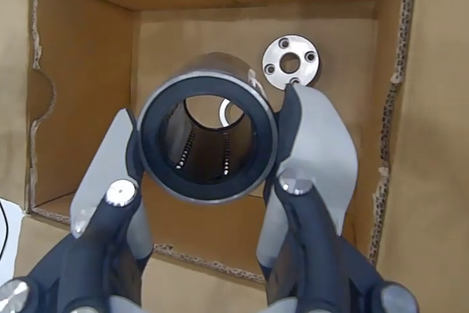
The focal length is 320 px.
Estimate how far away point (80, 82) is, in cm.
34.2
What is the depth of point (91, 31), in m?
0.349
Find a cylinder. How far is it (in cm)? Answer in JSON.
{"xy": [203, 159], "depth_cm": 13.2}
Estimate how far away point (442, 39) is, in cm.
16.0
